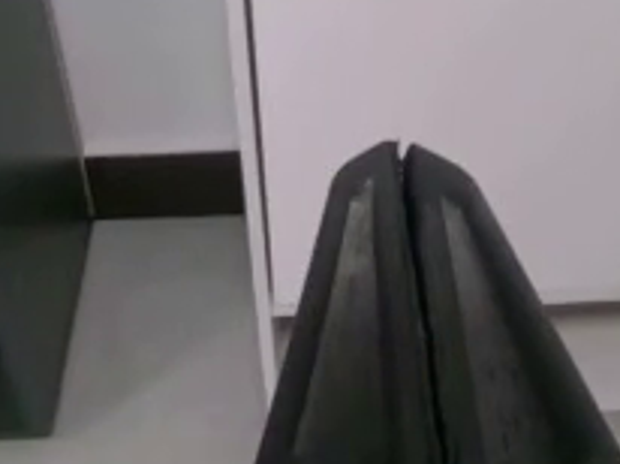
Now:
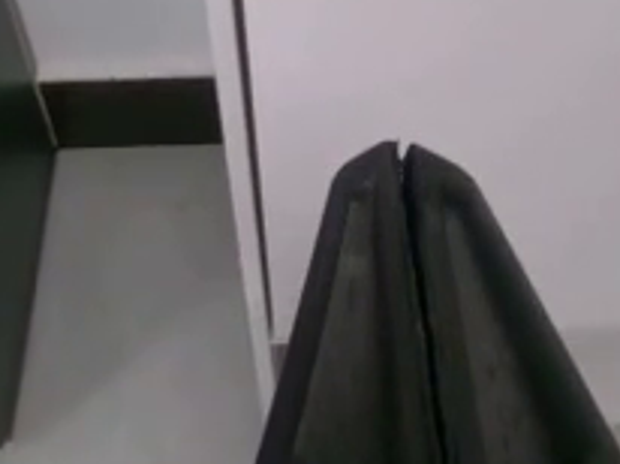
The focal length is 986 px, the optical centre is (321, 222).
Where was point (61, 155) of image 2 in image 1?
[97, 225]
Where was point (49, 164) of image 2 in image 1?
[87, 232]
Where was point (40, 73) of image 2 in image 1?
[85, 150]
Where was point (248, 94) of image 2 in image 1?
[255, 78]
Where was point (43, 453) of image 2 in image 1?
[80, 446]
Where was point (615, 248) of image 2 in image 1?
[539, 219]
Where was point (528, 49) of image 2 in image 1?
[451, 35]
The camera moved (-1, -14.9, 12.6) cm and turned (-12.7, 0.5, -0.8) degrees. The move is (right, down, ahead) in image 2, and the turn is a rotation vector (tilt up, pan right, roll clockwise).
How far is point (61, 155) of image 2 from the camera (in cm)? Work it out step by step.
In image 1: (97, 225)
Lens distortion: small
Corrected for the turn = (97, 225) rotated by (12.7, -0.5, 0.8) degrees = (84, -1)
Shift in y = -1 - 155 = -156 px
Pixels from centre = -1 - 222 = -223 px
Depth = (focal length * move down - pixels from centre * move ahead) / shift = (986 * (-14.9) - (-223) * 12.6) / (-156) = (-14691.4 - (-2809.8)) / (-156) = -11881.6 / (-156) = 76.2 cm
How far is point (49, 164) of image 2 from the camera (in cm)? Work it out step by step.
In image 1: (87, 232)
Lens distortion: small
Corrected for the turn = (87, 232) rotated by (12.7, -0.5, 0.8) degrees = (74, 7)
Shift in y = 7 - 164 = -157 px
Pixels from centre = 7 - 222 = -215 px
Depth = (focal length * move down - pixels from centre * move ahead) / shift = (986 * (-14.9) - (-215) * 12.6) / (-157) = (-14691.4 - (-2709)) / (-157) = -11982.4 / (-157) = 76.3 cm
